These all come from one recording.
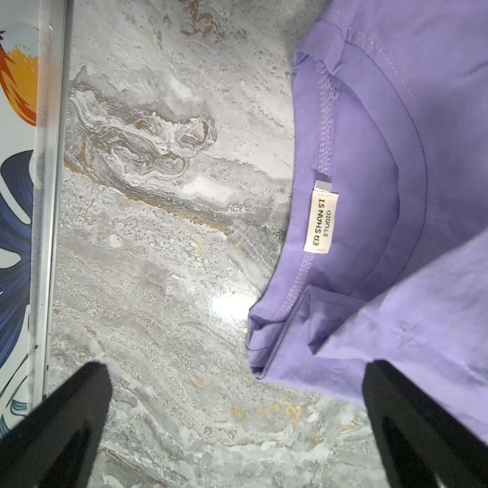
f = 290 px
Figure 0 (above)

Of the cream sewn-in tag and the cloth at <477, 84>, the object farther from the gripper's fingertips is the cloth.
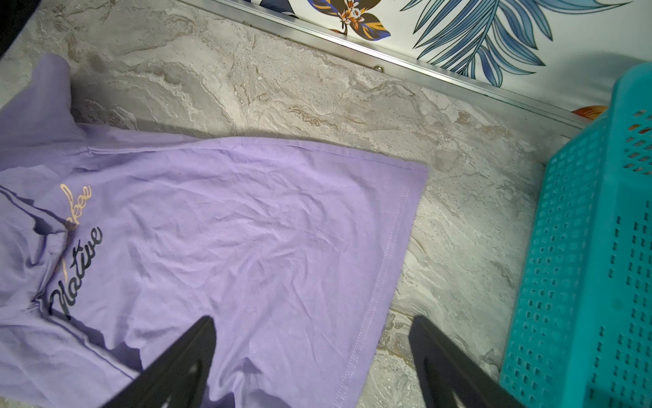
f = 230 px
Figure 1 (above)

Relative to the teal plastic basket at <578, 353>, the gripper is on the left.
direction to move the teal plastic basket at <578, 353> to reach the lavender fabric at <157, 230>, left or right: left
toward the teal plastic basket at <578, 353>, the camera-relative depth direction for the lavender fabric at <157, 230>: closer
